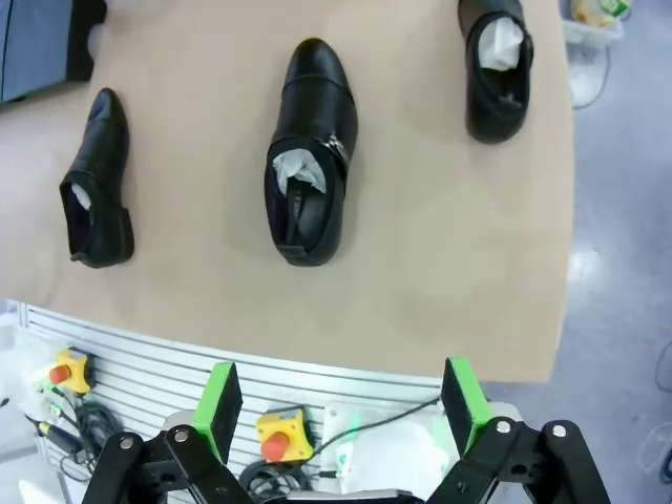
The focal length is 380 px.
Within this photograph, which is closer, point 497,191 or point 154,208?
point 497,191

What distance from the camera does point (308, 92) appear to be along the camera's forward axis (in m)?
0.390

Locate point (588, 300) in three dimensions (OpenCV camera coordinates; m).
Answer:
(0.934, 0.153, 1.196)

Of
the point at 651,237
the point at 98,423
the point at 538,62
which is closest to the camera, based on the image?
the point at 538,62

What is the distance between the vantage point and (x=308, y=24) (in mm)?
442

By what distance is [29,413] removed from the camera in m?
0.615

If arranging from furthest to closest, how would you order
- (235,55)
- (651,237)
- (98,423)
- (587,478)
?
1. (651,237)
2. (98,423)
3. (235,55)
4. (587,478)

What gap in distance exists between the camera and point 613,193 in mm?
1162

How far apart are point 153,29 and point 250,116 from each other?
0.834 feet

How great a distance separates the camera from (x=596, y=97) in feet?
3.778

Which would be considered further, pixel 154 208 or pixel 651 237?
pixel 651 237

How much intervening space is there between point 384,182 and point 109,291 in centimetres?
43.2

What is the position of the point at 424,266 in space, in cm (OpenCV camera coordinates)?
(10.3, 0.8, 43.7)

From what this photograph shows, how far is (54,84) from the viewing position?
0.454m

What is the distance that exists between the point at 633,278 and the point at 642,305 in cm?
11.9

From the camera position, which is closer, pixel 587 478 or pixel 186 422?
pixel 587 478

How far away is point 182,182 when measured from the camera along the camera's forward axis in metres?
0.481

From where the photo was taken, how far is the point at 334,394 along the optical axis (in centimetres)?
60.1

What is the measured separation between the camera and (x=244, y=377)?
625mm

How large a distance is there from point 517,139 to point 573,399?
127.2 centimetres

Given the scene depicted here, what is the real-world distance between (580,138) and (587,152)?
2.43 inches

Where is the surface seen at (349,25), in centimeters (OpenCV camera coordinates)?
(1.6, -30.5, 43.4)

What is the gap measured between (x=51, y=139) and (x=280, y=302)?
51.7 centimetres
